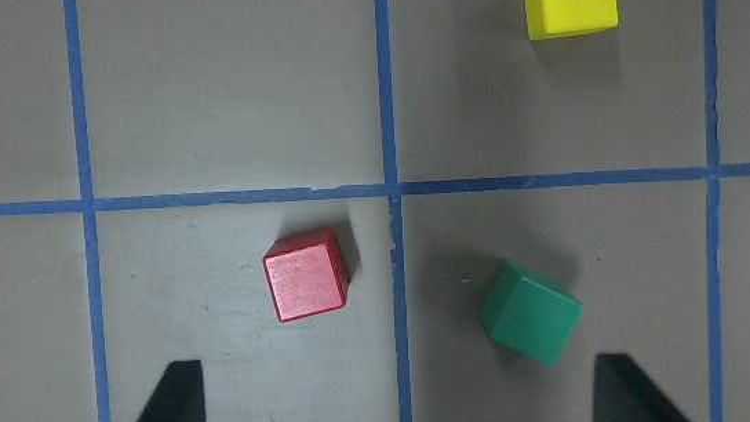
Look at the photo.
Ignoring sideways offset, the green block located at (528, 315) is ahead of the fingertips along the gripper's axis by 27.2 centimeters.
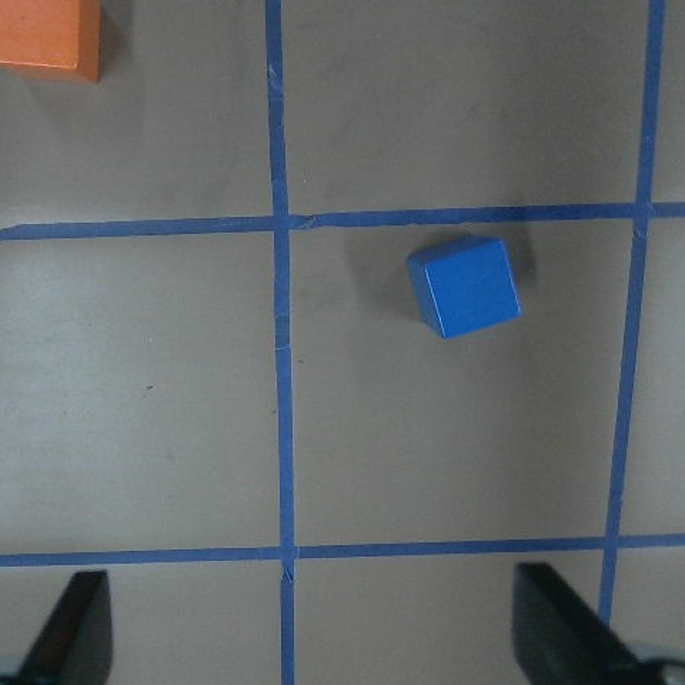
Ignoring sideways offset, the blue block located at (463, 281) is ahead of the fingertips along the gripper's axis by 24.2 centimeters.
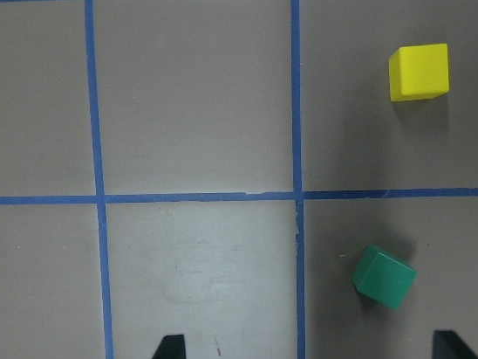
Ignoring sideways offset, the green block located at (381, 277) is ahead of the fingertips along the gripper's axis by 26.8 centimeters.
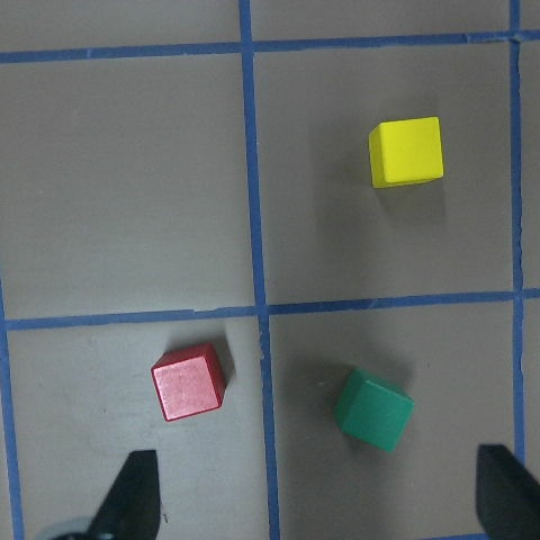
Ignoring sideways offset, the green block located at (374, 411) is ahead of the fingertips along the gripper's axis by 27.0 centimeters.
